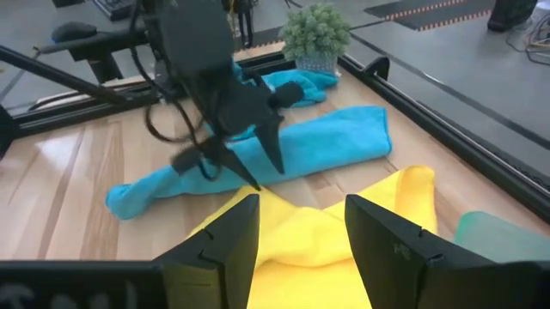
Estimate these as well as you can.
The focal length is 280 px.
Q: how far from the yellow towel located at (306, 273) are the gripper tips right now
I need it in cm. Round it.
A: about 22 cm
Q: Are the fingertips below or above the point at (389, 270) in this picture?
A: above
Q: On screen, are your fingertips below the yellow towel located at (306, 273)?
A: no
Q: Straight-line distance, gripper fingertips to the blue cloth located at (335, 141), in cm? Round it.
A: about 34 cm
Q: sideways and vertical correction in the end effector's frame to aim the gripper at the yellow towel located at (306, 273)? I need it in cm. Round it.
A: right 2 cm, then down 17 cm
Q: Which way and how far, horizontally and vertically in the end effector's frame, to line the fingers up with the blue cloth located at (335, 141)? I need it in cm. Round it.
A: right 8 cm, then down 7 cm
